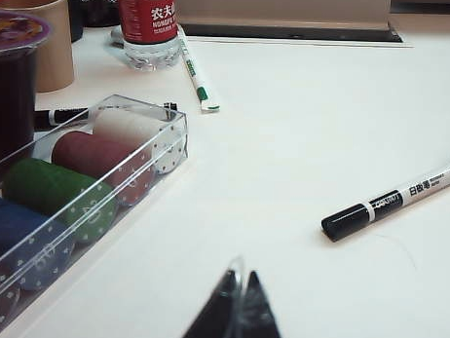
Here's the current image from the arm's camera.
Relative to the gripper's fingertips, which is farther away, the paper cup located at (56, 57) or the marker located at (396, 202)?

The paper cup

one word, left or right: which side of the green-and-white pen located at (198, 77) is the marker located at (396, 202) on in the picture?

Right

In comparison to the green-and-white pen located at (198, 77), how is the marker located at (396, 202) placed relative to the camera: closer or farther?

Closer

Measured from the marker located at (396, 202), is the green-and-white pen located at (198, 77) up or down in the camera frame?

Up

